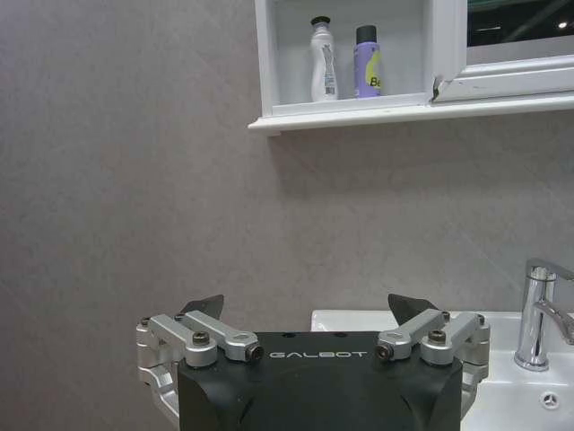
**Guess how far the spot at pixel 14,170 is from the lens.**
824 mm

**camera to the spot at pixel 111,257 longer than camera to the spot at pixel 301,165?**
yes

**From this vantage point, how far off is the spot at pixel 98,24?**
726 mm

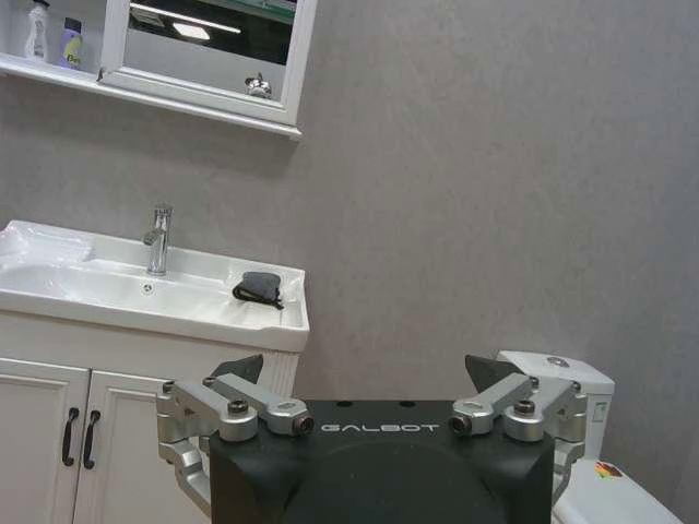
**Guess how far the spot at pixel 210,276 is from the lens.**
1194 mm

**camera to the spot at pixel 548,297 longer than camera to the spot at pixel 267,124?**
yes

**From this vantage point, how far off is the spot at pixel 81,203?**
1144 mm

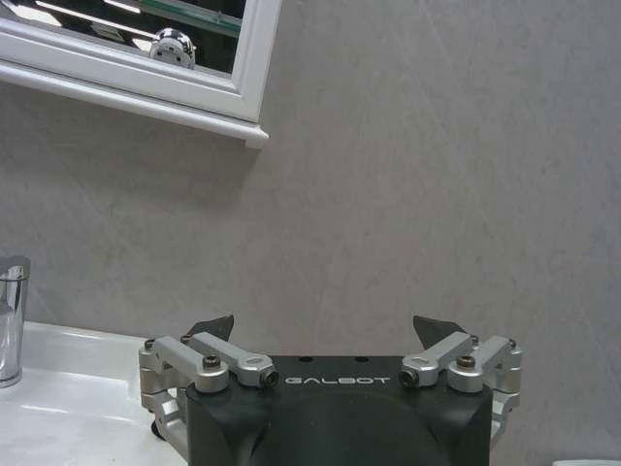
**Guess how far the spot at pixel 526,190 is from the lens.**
729 mm

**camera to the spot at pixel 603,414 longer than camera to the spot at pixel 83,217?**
yes

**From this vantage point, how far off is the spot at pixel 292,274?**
687 mm

